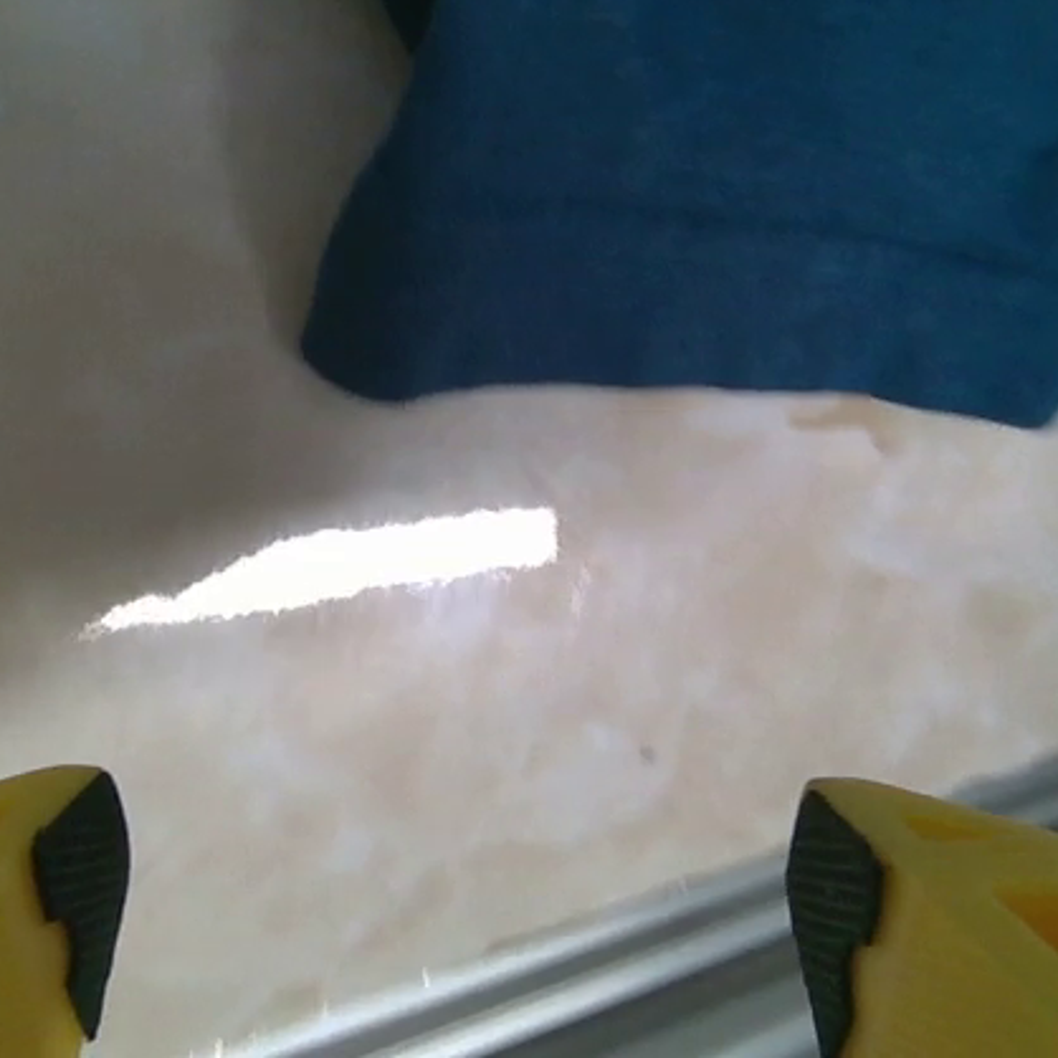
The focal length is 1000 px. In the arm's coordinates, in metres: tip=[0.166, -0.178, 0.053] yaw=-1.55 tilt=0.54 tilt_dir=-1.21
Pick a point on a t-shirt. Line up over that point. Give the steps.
T-shirt: at (796, 122)
Going straight down, the gripper lands at: (303, 651)
Gap right in the image ≈ 0.068 m
Gap up in the image ≈ 0.066 m
Image right, in the arm's axes = (cos(yaw), sin(yaw)) = (cos(-1.55), sin(-1.55)) = (0.021, -1.000)
Image up, in the arm's axes = (-sin(yaw), cos(yaw)) = (1.000, 0.021)
Move = gap right × image right + gap up × image up = 0.068 × (0.021, -1.000) + 0.066 × (1.000, 0.021) = (0.067, -0.067) m
Goal = tip + move = (0.166, -0.178) + (0.067, -0.067) = (0.233, -0.245) m
Distance to move = √(0.067² + (-0.067)²) = 0.095 m
Lined up before the move (within 0.02 m)? 0.095 ≥ 0.02, so no
